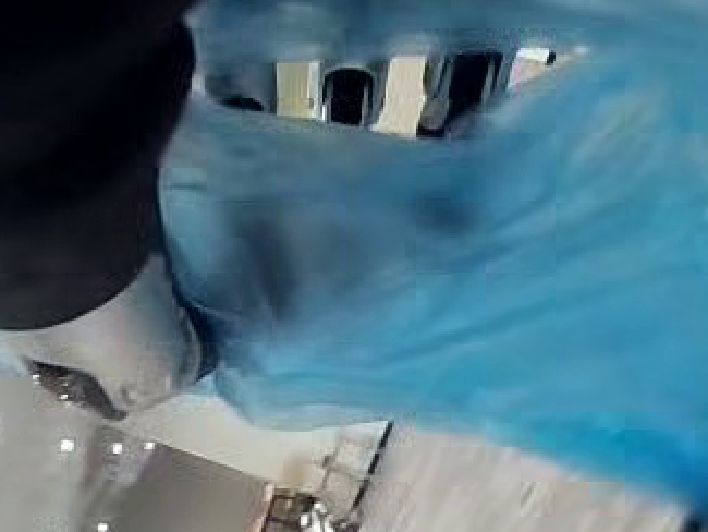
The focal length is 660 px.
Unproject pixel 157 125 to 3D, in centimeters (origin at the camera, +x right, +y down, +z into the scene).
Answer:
(-2.1, -1.5, 6.9)

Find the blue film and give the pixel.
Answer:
[628, 301]

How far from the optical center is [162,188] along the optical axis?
142mm

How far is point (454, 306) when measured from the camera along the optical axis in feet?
0.480

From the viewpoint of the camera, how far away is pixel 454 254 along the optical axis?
0.474 feet

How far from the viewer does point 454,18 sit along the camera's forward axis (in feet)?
0.440

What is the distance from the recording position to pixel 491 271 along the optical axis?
143mm

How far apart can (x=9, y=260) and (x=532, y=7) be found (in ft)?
0.361

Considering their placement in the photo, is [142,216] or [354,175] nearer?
[142,216]

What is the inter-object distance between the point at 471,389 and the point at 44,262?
101 mm

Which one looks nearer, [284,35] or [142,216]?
[142,216]

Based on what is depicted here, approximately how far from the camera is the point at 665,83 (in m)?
0.134

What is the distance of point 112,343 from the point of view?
98mm

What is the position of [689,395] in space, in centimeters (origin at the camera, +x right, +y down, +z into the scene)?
(6.2, 2.4, 13.5)

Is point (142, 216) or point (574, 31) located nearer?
point (142, 216)

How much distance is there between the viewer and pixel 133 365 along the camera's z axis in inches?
4.14

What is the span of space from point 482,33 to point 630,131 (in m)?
0.034

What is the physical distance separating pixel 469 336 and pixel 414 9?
0.225ft
